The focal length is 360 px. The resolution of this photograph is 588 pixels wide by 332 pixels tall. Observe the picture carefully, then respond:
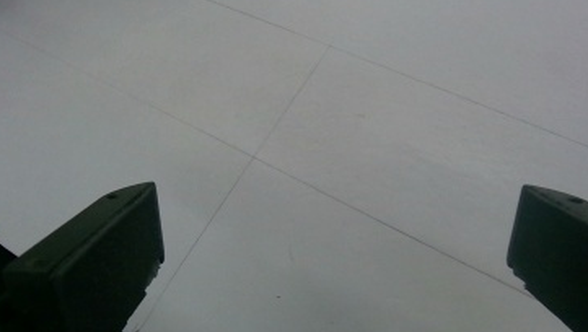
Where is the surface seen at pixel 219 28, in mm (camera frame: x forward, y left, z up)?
(248, 52, 95)

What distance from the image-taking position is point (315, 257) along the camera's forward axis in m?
0.177

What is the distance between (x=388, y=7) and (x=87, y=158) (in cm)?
21.7

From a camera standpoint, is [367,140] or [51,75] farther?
[51,75]

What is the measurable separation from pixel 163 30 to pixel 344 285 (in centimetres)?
20.8

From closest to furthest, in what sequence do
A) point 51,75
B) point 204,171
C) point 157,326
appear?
point 157,326
point 204,171
point 51,75

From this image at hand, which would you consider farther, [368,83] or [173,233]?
[368,83]

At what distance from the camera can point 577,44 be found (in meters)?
0.220

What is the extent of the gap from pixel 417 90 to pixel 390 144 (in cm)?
4.2

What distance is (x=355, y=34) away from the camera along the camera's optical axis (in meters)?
0.236

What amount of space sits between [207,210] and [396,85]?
0.134 meters

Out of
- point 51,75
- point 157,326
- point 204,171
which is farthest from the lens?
point 51,75

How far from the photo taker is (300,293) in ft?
0.560

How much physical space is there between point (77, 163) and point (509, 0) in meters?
0.297

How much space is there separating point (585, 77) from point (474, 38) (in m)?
0.068

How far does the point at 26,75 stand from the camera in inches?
9.53

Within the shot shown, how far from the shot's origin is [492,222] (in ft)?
0.584

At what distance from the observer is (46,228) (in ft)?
0.635

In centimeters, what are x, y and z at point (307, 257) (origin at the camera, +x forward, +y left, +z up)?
(17.8, -0.7, -4.7)

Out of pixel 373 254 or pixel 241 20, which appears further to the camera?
pixel 241 20

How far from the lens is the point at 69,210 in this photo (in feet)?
0.647

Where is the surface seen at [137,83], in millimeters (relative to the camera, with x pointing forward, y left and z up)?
(232, 101, 53)

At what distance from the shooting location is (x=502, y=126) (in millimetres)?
200
